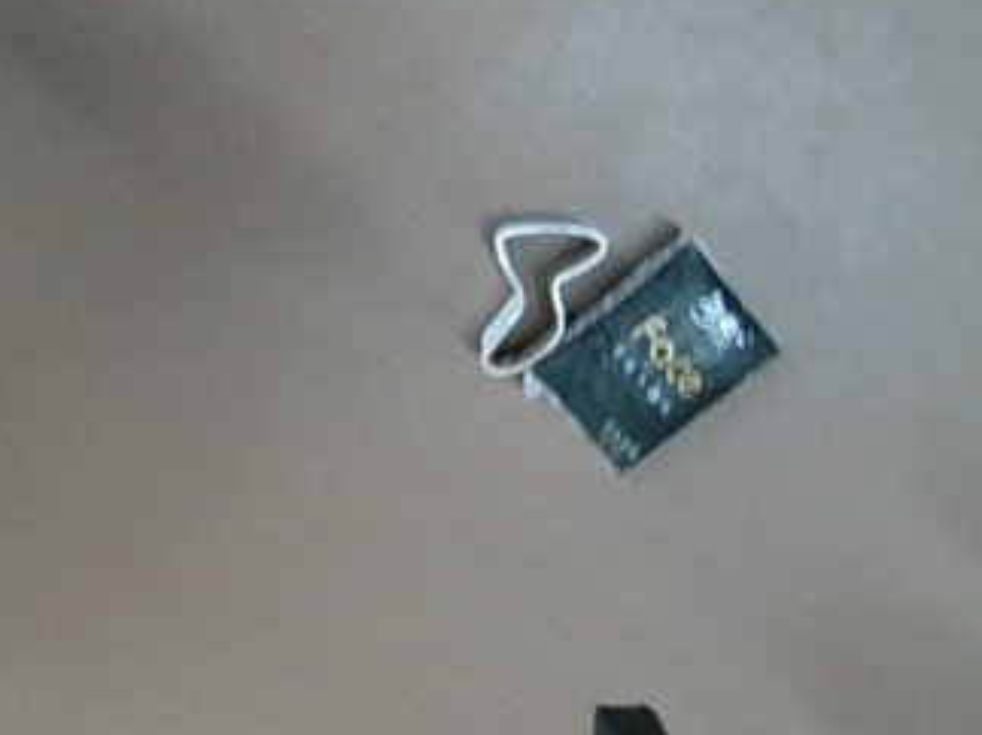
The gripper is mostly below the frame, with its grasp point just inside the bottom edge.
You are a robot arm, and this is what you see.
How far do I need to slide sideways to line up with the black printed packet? 130 mm right
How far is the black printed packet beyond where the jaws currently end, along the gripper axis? 248 mm
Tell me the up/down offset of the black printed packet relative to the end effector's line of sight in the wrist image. 17 mm up
